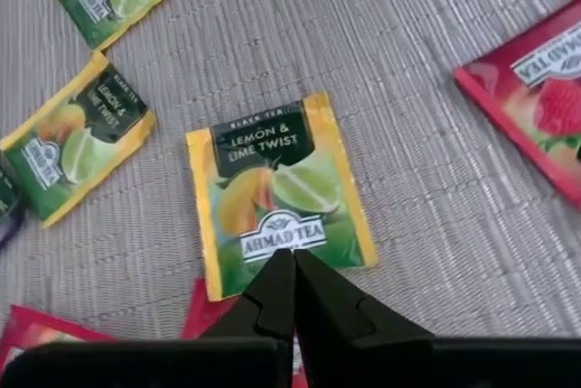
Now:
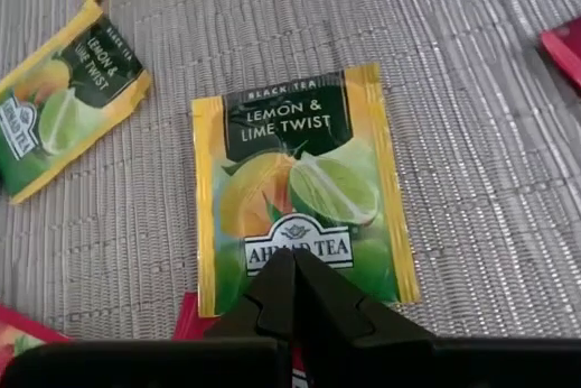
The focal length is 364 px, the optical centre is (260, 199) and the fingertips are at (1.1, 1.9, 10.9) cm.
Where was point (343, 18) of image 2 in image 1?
[307, 61]
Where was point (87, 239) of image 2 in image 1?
[110, 252]
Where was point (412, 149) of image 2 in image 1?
[366, 163]
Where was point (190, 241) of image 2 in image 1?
[197, 247]
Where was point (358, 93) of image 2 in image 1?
[316, 116]
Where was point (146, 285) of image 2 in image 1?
[162, 285]
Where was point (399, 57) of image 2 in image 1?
[353, 91]
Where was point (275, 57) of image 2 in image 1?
[256, 95]
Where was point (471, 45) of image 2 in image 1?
[407, 80]
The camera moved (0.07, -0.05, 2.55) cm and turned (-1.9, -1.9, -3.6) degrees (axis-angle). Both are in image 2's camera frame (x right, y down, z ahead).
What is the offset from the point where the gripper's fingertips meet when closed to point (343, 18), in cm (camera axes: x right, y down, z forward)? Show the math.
In image 1: (307, 61)
Lens distortion: small
With the camera's turn undone = (307, 61) rotated by (1.9, 1.9, 3.6) degrees = (329, 50)
Disparity in y = 50 - 18 = 32 px
Pixels from centre = 50 - 199 = -149 px
Depth = (focal length × move down - pixels from centre × move ahead) / disparity = (364 × (-0.05) - (-149) × 2.55) / 32 = (-18.2 - (-379.95)) / 32 = 361.75 / 32 = 11.3 cm
Right of the camera = (x - centre x) × depth / focal length = (343 - 260) × 11.3 / 364 = 2.6 cm
Down from the camera = (y - centre y) × depth / focal length = (18 - 199) × 11.3 / 364 = -5.6 cm
From the fingertips = (right, down, depth) - fingertips = (2.6, -5.6, 11.3) - (1.1, 1.9, 10.9) = (1.5, -7.5, 0.4) cm
Between the fingers? no
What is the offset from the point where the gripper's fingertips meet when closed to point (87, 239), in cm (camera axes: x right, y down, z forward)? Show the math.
In image 1: (110, 252)
Lens distortion: small
With the camera's turn undone = (110, 252) rotated by (1.9, 1.9, 3.6) degrees = (122, 230)
Disparity in x = 122 - 87 = 35 px
Pixels from centre = 122 - 260 = -138 px
Depth = (focal length × move right - pixels from centre × move ahead) / disparity = (364 × 0.07 - (-138) × 2.55) / 35 = (25.48 - (-351.9)) / 35 = 377.38 / 35 = 10.8 cm
Right of the camera = (x - centre x) × depth / focal length = (87 - 260) × 10.8 / 364 = -5.1 cm
Down from the camera = (y - centre y) × depth / focal length = (239 - 199) × 10.8 / 364 = 1.2 cm
From the fingertips = (right, down, depth) - fingertips = (-5.1, 1.2, 10.8) - (1.1, 1.9, 10.9) = (-6.2, -0.7, -0.1) cm
Between the fingers? no
